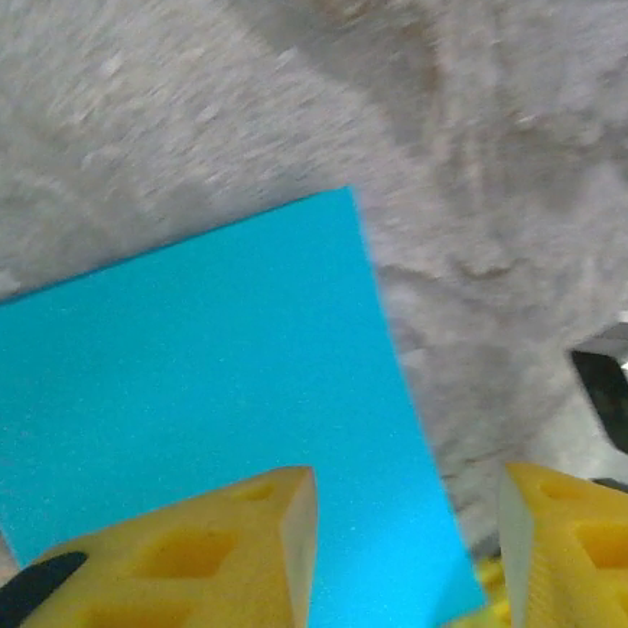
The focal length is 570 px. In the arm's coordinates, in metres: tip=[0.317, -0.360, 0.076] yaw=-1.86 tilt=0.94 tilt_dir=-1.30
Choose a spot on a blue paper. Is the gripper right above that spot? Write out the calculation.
Blue paper: pixel (214, 360)
Where the gripper would land: (218, 433)
Gap right in the picture ≈ -0.001 m
Gap up in the picture ≈ 0.017 m
Picture right, in the arm's axes = (cos(yaw), sin(yaw)) = (cos(-1.86), sin(-1.86)) = (-0.285, -0.958)
Picture up, in the arm's axes = (-sin(yaw), cos(yaw)) = (0.958, -0.285)
Move = gap right × picture right + gap up × picture up = -0.001 × (-0.285, -0.958) + 0.017 × (0.958, -0.285) = (0.017, -0.004) m
New position = tip + move = (0.317, -0.360) + (0.017, -0.004) = (0.334, -0.364) m
Length of the move = √(0.017² + (-0.004)²) = 0.017 m
Lined up (within 0.02 m)? 0.017 < 0.02, so yes
